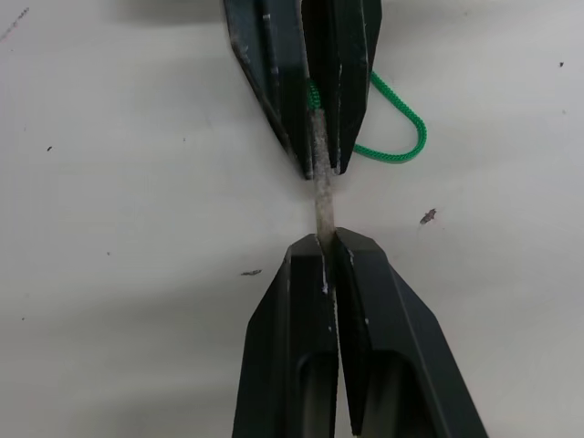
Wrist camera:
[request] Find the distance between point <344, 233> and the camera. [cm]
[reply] Maybe 9 centimeters.
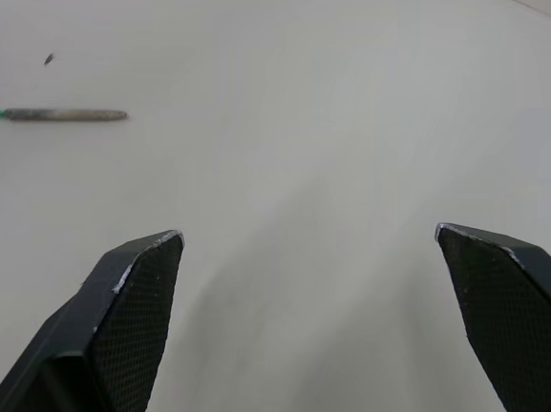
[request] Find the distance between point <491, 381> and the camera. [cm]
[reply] Maybe 8 centimeters.
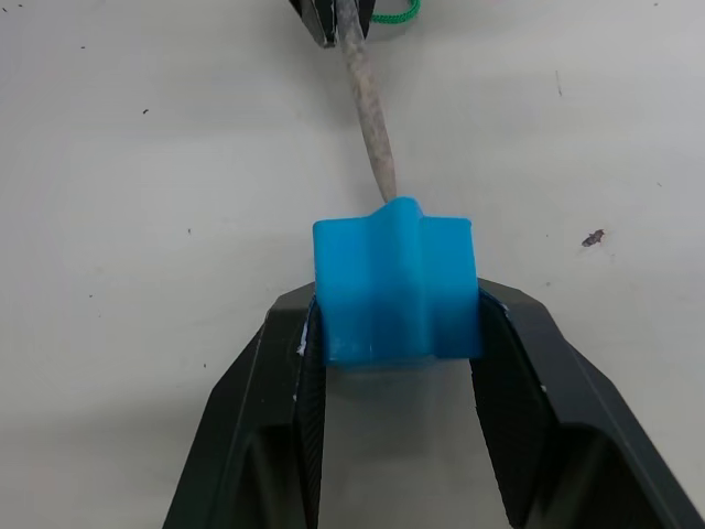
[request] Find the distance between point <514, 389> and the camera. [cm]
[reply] Maybe 7 centimeters.
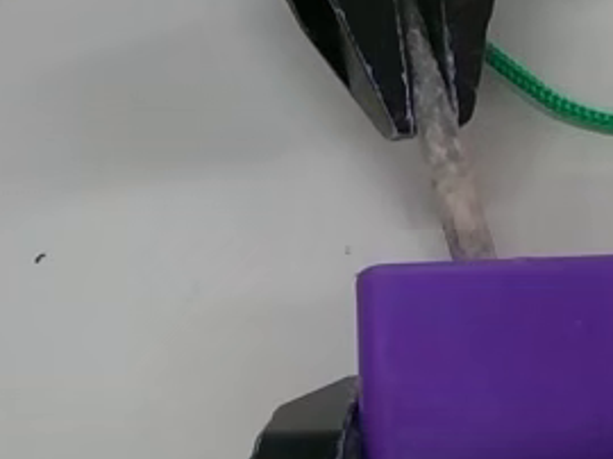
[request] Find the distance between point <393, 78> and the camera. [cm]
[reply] Maybe 10 centimeters.
